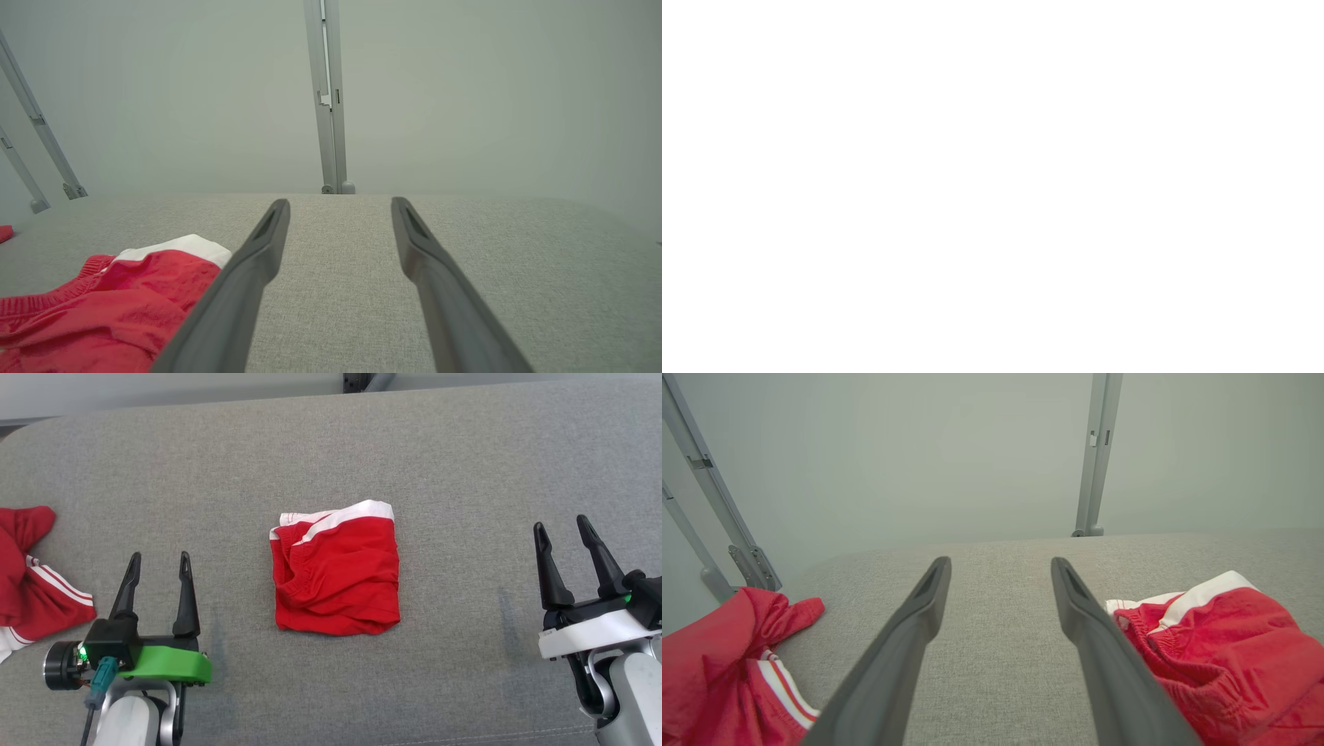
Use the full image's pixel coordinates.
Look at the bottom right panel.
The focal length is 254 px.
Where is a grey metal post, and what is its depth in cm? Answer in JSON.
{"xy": [1096, 455], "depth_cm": 63.9}
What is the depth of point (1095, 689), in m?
0.066
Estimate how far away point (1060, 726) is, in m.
0.177
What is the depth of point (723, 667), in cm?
16.7
